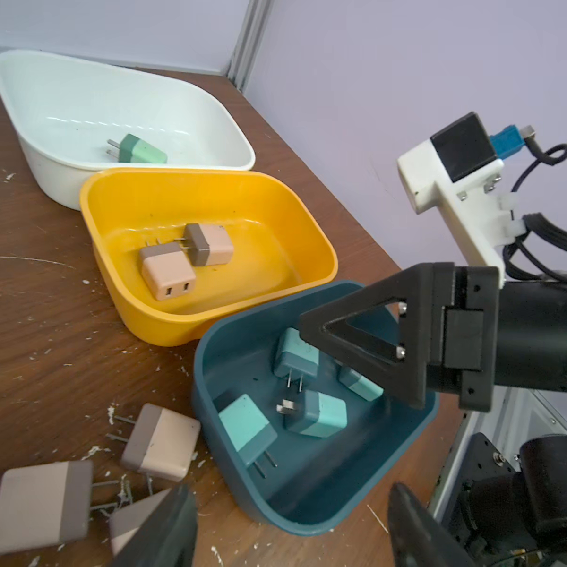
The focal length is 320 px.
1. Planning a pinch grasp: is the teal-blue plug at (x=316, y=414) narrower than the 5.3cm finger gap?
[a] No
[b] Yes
b
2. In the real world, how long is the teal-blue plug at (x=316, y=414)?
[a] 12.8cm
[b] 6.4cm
b
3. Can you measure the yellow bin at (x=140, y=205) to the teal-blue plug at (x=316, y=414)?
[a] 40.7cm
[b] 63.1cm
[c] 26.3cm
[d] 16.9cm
c
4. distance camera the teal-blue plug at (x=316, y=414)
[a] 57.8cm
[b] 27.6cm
b
